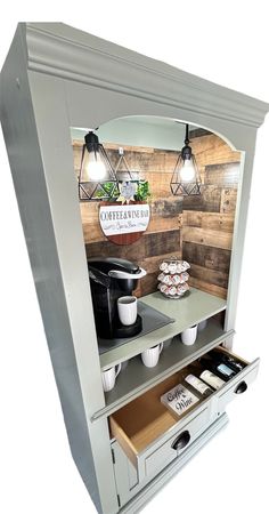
distance camera to the green painted shelf at x=172, y=310 - 1.27 meters
the black coffee maker at x=111, y=291 observed depth - 1.00 meters
deeper object, the surface at x=162, y=173 vs the surface at x=96, y=197 - the surface at x=162, y=173
the surface at x=160, y=241 depth beyond the surface at x=129, y=197 - 0.20 meters
distance camera to the open drawer at x=168, y=427 - 1.10 meters
